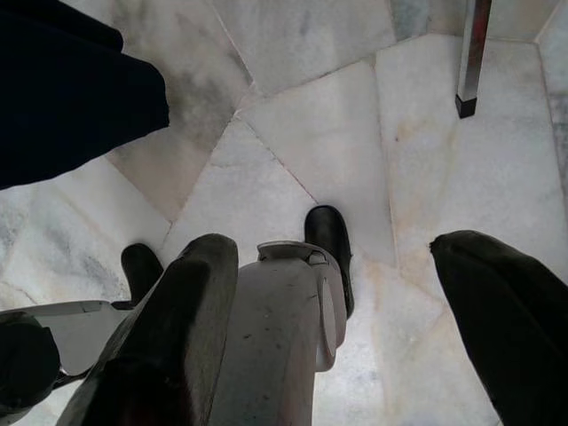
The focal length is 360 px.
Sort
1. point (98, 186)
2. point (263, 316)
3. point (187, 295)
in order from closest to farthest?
point (187, 295)
point (263, 316)
point (98, 186)

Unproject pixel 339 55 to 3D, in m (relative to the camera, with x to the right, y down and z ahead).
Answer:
(0.089, -0.256, 0.588)

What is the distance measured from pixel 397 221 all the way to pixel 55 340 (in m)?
0.49

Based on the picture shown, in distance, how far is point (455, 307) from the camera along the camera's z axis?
93 mm

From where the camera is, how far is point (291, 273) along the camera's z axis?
218 mm

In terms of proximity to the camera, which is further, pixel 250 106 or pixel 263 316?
pixel 250 106

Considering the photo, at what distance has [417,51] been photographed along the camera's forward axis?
1.856ft

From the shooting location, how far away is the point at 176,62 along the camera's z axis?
2.115ft

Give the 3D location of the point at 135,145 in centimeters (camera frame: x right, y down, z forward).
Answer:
(-28.3, -12.3, 67.2)

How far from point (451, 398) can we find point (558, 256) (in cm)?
29.3

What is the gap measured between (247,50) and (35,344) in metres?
0.52

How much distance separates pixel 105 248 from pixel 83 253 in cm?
5.1

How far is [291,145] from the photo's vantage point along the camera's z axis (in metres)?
0.62

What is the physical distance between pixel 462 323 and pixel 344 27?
595 mm

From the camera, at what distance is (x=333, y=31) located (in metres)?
0.59

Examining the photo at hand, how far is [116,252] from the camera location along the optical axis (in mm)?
701

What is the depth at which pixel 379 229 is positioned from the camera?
0.60m

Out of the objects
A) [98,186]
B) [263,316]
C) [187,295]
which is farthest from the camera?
[98,186]

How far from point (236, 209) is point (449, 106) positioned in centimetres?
39.3

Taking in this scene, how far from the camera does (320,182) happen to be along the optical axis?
61.2 centimetres

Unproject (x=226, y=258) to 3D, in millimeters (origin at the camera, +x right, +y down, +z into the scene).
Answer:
(-14, 12, 88)

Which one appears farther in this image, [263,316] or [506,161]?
[506,161]

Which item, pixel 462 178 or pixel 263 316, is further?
pixel 462 178
